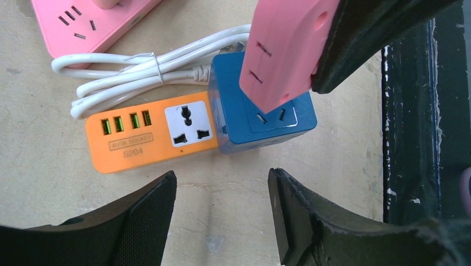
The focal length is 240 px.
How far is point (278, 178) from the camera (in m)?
0.139
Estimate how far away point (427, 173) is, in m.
0.266
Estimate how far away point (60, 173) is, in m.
0.203
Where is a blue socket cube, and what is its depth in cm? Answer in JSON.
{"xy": [239, 127], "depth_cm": 14.4}
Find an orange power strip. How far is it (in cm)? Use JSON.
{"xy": [139, 139], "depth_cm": 19.0}
